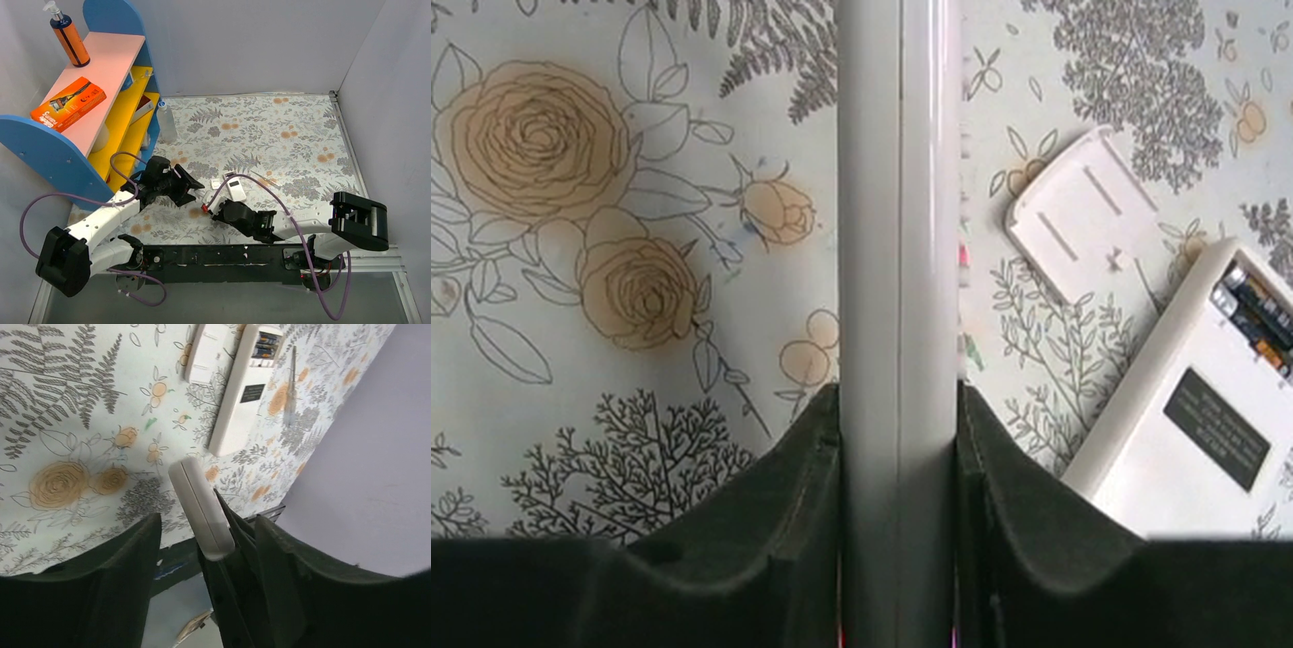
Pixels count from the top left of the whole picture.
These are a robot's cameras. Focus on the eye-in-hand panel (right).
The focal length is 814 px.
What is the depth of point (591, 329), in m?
0.182
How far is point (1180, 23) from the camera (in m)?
0.275
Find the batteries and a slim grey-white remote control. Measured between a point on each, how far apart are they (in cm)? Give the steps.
Batteries: at (1257, 329), depth ≈ 24.4 cm
Slim grey-white remote control: at (901, 168), depth ≈ 10.5 cm
Gap in the image plane ≈ 10.9 cm
Depth gap = 24.4 - 10.5 = 13.9 cm
Total distance = sqrt(gap in the image plane^2 + depth gap^2) = sqrt(10.9^2 + 13.9^2) = 17.7 cm
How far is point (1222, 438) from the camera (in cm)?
22.6
